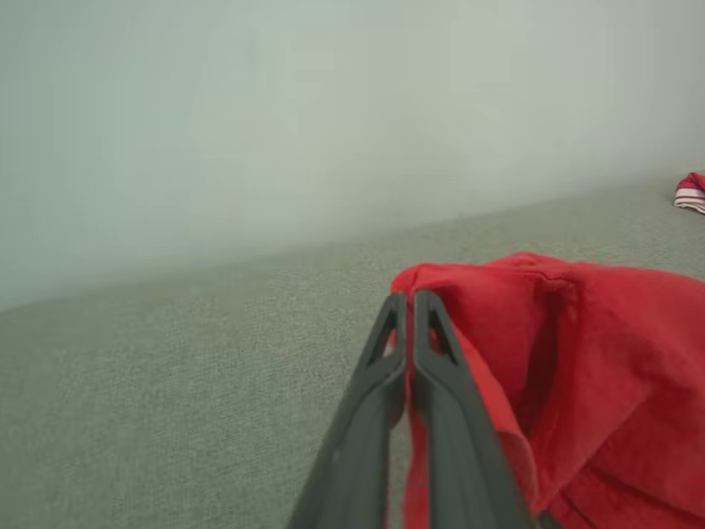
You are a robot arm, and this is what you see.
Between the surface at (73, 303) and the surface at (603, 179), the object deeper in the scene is the surface at (603, 179).
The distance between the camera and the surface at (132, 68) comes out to 37.1cm.
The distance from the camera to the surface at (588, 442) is 13.4cm.
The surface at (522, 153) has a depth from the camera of 52.1cm.
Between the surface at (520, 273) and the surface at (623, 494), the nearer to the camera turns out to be the surface at (520, 273).
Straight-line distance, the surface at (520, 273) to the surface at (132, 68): 38.5cm.
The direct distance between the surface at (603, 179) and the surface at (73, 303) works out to 66.7cm.
